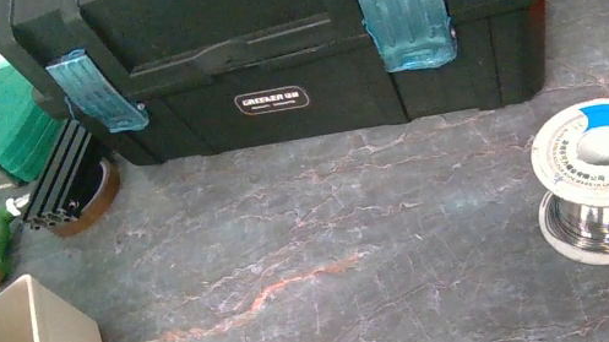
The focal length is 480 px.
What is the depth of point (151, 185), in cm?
46.3
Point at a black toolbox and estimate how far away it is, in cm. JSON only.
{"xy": [206, 30], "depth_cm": 30.8}
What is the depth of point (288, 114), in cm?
37.4
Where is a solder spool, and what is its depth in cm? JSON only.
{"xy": [605, 156], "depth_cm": 22.4}
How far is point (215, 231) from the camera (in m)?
0.39
